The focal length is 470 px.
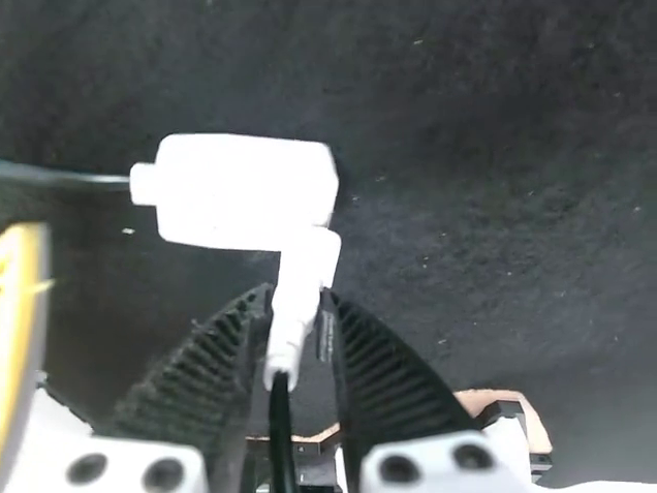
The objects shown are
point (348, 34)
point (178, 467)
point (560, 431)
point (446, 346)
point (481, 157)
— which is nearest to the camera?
point (178, 467)

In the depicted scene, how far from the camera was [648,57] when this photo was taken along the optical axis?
0.418 ft

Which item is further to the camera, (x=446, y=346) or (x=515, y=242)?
(x=446, y=346)

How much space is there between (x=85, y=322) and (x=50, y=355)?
2.8 cm

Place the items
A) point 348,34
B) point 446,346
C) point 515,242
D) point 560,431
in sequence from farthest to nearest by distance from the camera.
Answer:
1. point 560,431
2. point 446,346
3. point 515,242
4. point 348,34

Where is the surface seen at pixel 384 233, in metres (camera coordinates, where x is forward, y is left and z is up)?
(0.163, -0.020, 0.005)

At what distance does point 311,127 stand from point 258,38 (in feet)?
0.09

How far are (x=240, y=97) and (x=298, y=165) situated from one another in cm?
2.4

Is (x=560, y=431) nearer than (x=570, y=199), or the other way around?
(x=570, y=199)

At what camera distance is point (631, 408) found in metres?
0.25

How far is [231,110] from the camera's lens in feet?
0.43

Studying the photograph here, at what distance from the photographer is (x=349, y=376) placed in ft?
0.32

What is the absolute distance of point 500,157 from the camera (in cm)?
14.6

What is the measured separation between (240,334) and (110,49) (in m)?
0.08

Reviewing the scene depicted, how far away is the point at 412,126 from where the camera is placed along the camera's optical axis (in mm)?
137

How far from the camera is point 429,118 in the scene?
0.445ft

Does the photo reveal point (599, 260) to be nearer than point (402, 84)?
No

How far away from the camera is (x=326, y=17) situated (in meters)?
0.12

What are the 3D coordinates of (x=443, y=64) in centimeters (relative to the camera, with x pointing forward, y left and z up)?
(12.6, -3.1, 4.9)

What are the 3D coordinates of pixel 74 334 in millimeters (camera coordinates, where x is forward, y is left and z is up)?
(188, 102, -35)

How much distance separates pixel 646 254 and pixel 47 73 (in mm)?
205

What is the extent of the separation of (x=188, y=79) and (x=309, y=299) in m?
0.07

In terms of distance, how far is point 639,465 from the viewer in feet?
0.96
